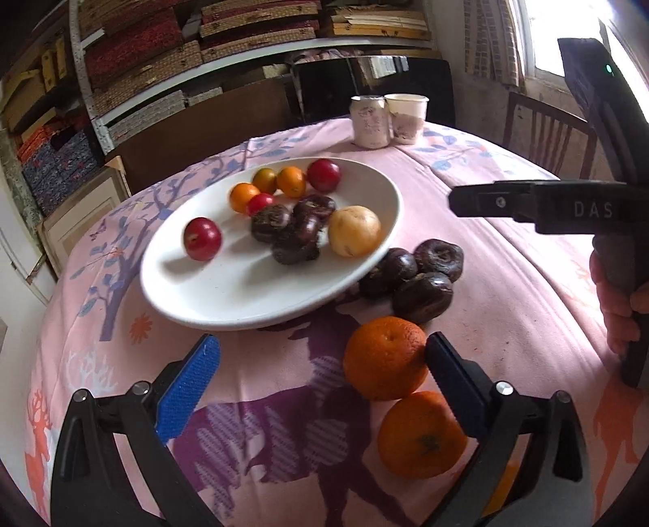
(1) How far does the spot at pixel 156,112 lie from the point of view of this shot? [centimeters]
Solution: 77.4 centimeters
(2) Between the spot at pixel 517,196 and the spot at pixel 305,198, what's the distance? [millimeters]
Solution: 186 millimeters
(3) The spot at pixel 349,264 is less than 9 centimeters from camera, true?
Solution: no
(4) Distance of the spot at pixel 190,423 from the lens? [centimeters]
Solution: 12.5 centimeters
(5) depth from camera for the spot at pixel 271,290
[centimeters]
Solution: 18.6 centimeters
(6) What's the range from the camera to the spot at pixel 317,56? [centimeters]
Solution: 90.3 centimeters
